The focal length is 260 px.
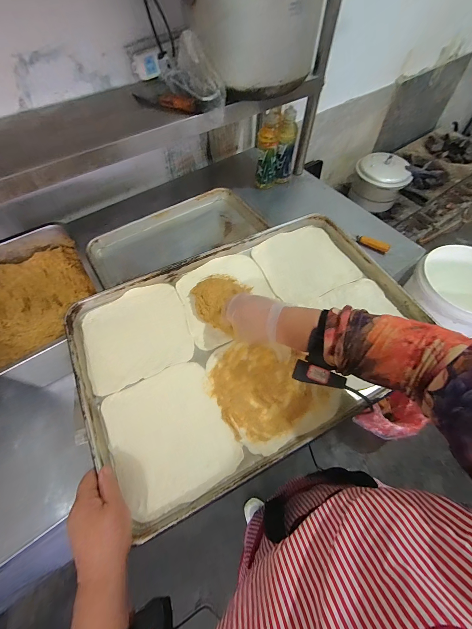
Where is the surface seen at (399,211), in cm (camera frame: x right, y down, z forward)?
(96.1, -60.5, 155.0)

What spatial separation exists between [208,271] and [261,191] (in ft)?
1.913

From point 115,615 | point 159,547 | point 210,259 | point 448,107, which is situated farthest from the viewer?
point 448,107

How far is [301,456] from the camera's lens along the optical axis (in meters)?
1.191

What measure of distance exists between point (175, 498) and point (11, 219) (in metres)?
0.959

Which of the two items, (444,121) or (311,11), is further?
(444,121)

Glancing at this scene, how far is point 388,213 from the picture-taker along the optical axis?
1541 millimetres

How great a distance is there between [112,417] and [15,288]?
1.507 feet

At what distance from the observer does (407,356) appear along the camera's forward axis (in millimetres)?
289

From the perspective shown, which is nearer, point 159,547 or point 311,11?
point 311,11

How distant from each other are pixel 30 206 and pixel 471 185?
2.551m

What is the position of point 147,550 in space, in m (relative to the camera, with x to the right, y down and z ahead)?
(-0.359, 0.956, 1.068)

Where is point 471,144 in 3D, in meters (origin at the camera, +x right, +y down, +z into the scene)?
(1.693, -1.225, 1.898)

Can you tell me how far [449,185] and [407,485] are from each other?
1.761m

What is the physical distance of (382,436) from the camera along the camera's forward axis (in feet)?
3.591

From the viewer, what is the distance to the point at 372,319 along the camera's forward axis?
12.83 inches

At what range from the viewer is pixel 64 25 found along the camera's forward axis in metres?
0.620

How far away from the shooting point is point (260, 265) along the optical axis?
0.572 meters

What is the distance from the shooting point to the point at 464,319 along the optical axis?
0.835m

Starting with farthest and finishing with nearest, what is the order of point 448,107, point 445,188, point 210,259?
point 448,107 → point 445,188 → point 210,259

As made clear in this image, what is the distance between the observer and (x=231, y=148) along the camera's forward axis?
3.649 feet

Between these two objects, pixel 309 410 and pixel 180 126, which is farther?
pixel 180 126

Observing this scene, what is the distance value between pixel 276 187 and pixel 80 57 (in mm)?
662
